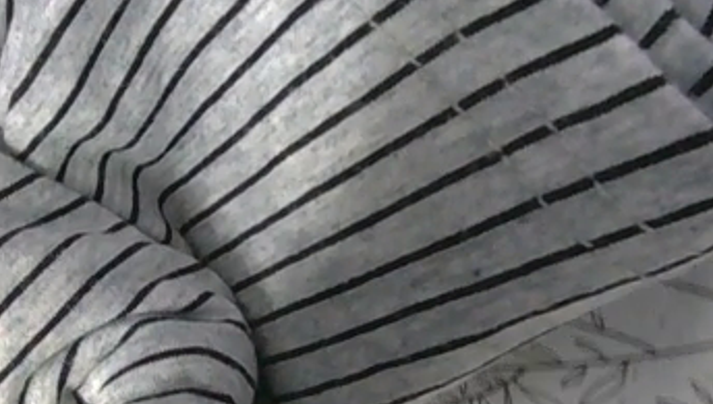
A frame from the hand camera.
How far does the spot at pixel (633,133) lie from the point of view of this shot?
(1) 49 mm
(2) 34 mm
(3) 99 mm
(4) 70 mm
(3)
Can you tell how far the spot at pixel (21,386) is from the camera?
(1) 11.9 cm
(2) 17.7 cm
(1)
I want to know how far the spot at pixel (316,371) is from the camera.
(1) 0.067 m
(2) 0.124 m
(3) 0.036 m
(2)
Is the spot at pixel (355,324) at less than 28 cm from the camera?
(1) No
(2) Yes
(2)
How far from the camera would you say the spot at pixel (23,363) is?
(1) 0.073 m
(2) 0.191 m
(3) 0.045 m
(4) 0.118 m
(4)
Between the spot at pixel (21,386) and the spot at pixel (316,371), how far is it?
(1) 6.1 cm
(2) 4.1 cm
(2)
